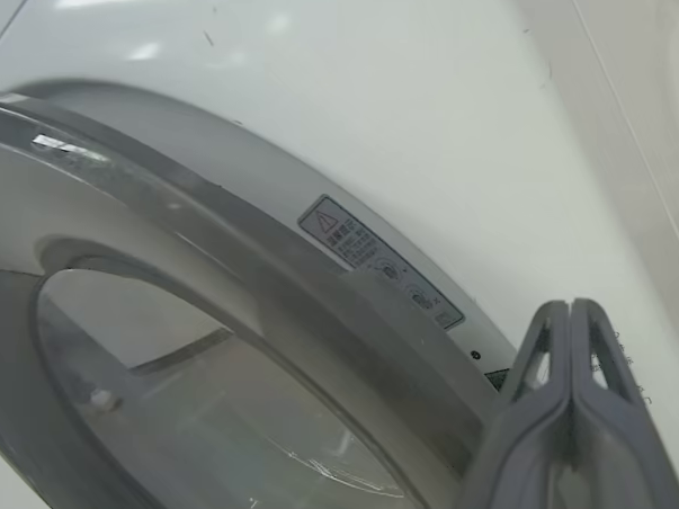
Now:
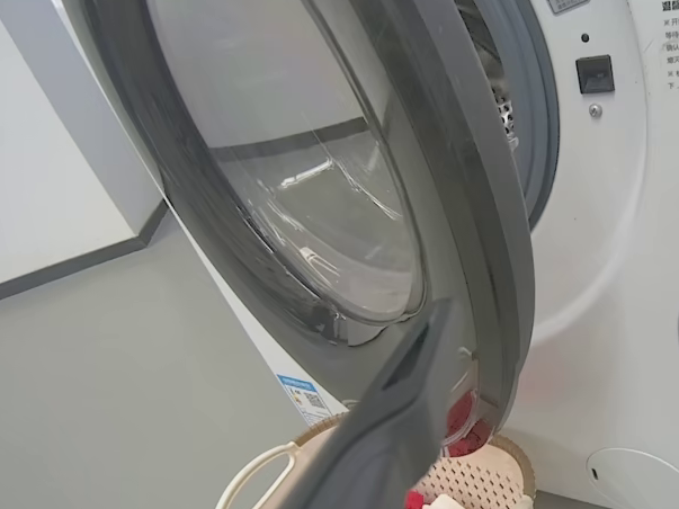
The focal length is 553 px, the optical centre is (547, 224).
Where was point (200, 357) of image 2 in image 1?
out of view
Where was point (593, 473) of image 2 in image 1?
out of view
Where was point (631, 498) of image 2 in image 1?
out of view
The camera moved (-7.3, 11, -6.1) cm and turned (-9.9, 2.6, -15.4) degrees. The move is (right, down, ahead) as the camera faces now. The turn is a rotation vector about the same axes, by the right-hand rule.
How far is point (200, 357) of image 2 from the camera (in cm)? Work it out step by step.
Match in image 1: out of view, so can't triangulate
Depth by eye ≈ 97.1 cm
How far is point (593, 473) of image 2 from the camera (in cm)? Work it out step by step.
Match in image 1: out of view, so can't triangulate
Depth by eye ≈ 50.6 cm
